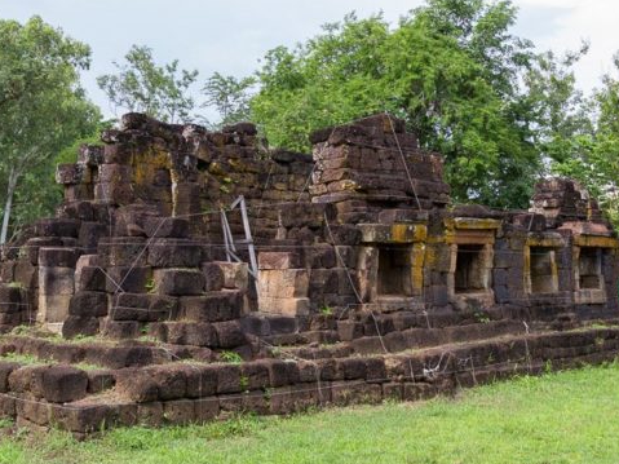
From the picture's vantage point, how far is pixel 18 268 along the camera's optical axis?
11009 mm

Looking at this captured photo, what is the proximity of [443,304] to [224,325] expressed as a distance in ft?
14.4

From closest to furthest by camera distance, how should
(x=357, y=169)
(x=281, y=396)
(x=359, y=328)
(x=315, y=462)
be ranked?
(x=315, y=462)
(x=281, y=396)
(x=359, y=328)
(x=357, y=169)

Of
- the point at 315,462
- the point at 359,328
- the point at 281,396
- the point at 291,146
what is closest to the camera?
the point at 315,462

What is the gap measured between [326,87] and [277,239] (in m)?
17.9

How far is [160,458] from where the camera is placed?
664 centimetres

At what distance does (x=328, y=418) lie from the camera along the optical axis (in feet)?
28.1

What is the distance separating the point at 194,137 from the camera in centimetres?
1258

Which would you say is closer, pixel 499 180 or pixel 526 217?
pixel 526 217

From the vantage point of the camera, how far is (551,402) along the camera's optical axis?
9647mm

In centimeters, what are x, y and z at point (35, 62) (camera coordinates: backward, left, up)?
(-2837, 1020, 630)

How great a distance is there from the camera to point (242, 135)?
43.9 feet

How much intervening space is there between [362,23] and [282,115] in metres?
5.45

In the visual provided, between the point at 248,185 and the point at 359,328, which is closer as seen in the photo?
the point at 359,328

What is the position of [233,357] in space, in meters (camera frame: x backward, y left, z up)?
(-8.68, 0.86, -1.42)

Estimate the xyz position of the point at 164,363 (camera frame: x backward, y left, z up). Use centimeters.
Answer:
(-817, 155, -141)

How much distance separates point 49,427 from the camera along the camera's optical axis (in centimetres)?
733

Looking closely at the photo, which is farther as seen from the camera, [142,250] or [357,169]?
[357,169]

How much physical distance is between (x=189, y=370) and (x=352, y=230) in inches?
155

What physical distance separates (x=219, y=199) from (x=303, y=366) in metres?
4.66

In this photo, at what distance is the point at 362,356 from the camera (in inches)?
398

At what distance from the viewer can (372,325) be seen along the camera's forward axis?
10671 millimetres

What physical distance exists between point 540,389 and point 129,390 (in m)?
5.87
